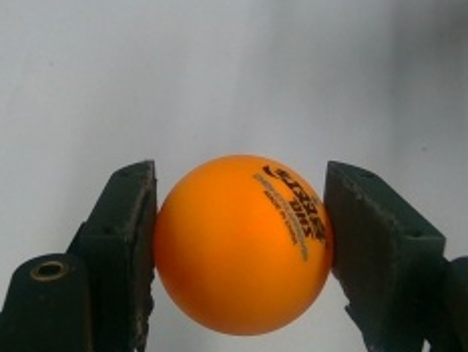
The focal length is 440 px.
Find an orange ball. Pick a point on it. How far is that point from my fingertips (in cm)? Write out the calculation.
Where the fingertips would meet: at (240, 198), depth ≈ 11.4 cm
Orange ball: at (240, 242), depth ≈ 7.5 cm
Ahead = object depth − fingertip depth = 7.5 − 11.4 = -3.9 cm
Right of the fingertips ≈ -0.3 cm
Down from the fingertips ≈ 0.5 cm
Distance = √(ahead² + right² + down²) = √((-3.9)² + (-0.3)² + 0.5²) = 3.9 cm
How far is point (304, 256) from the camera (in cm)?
7.7
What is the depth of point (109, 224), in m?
0.07
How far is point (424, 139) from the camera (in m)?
0.26
